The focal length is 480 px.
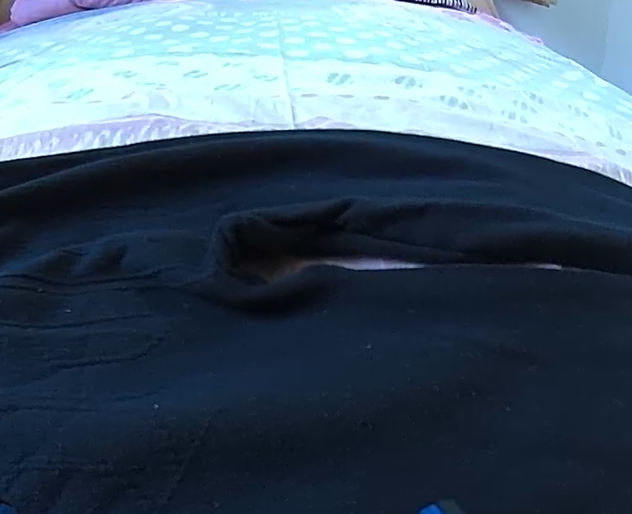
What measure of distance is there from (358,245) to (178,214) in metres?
0.089

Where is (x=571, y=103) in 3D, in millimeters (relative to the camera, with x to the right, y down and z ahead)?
(368, -234, 592)

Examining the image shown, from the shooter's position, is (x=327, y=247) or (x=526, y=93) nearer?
(x=327, y=247)

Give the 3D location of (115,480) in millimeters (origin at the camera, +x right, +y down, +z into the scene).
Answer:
(-55, 62, 115)

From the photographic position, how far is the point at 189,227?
0.220 m

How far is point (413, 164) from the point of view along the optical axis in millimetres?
289

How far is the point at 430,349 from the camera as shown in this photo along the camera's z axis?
164mm

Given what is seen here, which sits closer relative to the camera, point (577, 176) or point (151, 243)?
point (151, 243)

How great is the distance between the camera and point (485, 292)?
19.3cm

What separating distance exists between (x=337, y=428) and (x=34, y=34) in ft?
3.655

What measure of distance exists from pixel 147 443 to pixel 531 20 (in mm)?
2123

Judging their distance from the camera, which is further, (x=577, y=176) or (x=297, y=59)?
(x=297, y=59)

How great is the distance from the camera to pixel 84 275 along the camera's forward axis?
0.623 ft

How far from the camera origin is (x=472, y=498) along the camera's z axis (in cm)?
12.0

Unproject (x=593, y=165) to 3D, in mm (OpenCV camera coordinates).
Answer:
(261, -98, 392)

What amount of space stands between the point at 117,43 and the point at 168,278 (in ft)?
2.072

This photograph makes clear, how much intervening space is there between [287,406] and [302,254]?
0.087m

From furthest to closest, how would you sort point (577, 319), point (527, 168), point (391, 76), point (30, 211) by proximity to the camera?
1. point (391, 76)
2. point (527, 168)
3. point (30, 211)
4. point (577, 319)

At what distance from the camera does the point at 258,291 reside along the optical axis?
0.603 feet

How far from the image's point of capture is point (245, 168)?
26.4cm

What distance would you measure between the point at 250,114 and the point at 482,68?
44.3 centimetres

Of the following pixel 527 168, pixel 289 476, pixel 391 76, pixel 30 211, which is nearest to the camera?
pixel 289 476

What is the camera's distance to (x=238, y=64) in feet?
1.706
